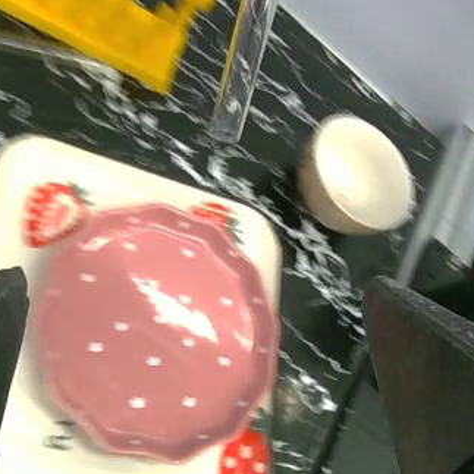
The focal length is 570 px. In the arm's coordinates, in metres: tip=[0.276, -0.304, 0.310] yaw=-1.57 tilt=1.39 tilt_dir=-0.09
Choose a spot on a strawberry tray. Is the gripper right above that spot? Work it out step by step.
Strawberry tray: at (41, 188)
Going straight down, the gripper lands at: (21, 432)
Offset right in the picture ~ -0.013 m, after correcting for the viewing angle (in raw pixels, the point is right of the landing spot)
Offset up in the picture ~ 0.182 m
Picture right, in the arm's axes = (cos(yaw), sin(yaw)) = (cos(-1.57), sin(-1.57)) = (0.001, -1.000)
Picture up, in the arm's axes = (-sin(yaw), cos(yaw)) = (1.000, 0.001)
Move = offset right * picture right + offset up * picture up = -0.013 * (0.001, -1.000) + 0.182 * (1.000, 0.001) = (0.182, 0.013) m
Target = tip + move = (0.276, -0.304) + (0.182, 0.013) = (0.458, -0.291) m
Distance to move = sqrt(0.182**2 + 0.013**2) = 0.182 m
Lined up (within 0.02 m)? 0.182 >= 0.02, so no
